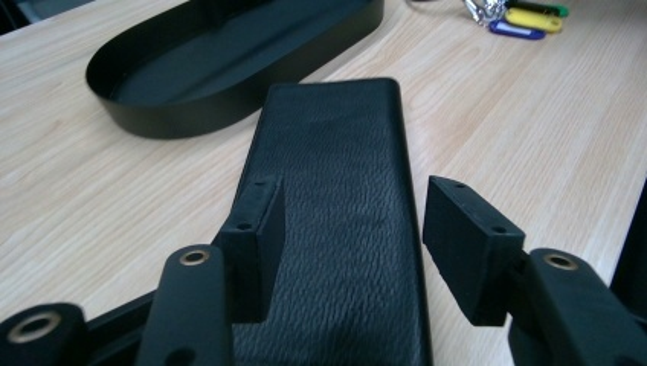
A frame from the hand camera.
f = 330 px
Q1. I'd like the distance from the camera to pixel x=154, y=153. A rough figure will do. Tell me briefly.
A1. 23 cm or so.

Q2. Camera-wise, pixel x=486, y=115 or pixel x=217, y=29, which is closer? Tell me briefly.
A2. Pixel x=486, y=115, it seems.

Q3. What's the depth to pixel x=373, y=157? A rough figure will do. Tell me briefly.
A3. That's 19 cm.

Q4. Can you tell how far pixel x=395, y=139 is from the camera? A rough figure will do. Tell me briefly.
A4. I'd estimate 20 cm.

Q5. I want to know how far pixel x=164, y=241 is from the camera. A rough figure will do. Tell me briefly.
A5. Roughly 19 cm.

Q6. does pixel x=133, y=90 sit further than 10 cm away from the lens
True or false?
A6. true

